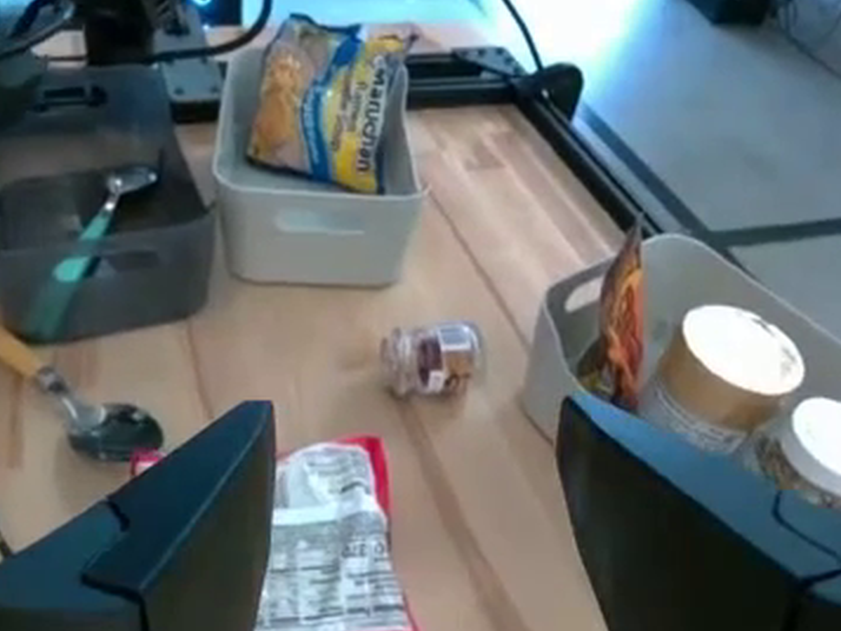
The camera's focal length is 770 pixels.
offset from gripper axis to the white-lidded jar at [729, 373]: 15.6 cm right, then 9.2 cm down
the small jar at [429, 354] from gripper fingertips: 33.8 cm
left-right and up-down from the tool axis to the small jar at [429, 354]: 2.8 cm right, then 12.4 cm down
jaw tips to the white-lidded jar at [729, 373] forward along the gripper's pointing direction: 22.0 cm
